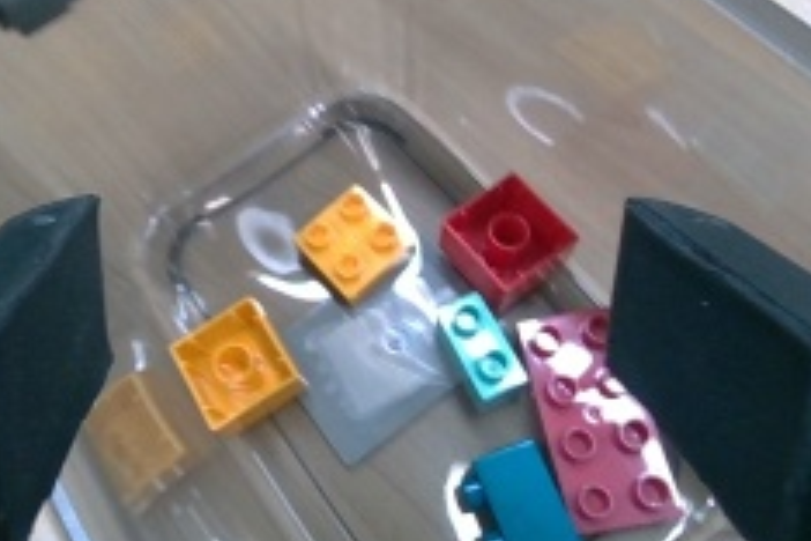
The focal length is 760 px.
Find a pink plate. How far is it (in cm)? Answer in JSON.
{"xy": [601, 421], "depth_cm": 22.2}
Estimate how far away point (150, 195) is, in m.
0.297
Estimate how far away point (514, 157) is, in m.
0.273
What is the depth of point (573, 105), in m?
0.222
